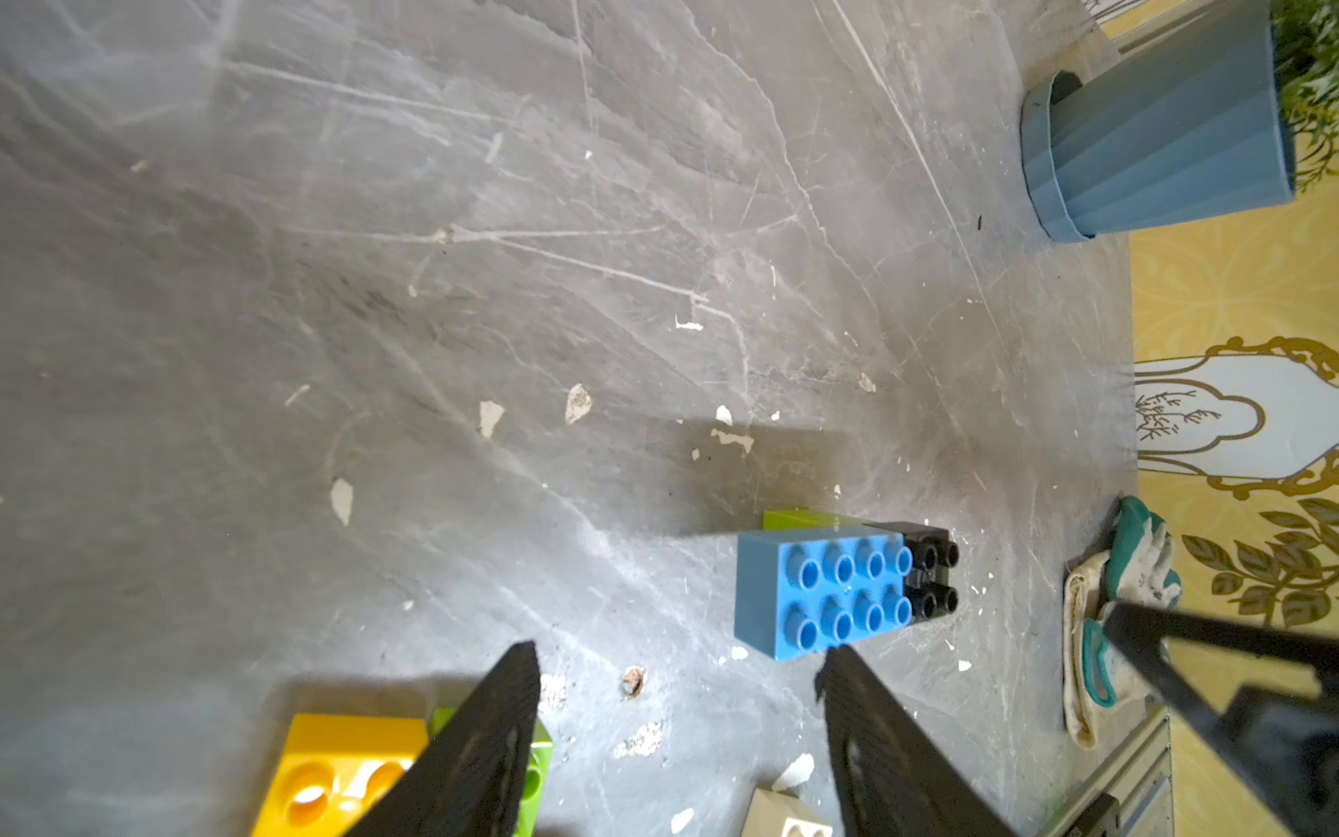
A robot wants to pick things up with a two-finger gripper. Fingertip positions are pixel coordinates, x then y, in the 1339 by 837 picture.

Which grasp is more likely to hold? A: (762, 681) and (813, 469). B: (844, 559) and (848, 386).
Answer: A

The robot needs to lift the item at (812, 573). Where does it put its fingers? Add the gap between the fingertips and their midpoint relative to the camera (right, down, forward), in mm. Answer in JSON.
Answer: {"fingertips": [[822, 463], [838, 665]], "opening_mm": 75, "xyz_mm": [62, 58, 184]}

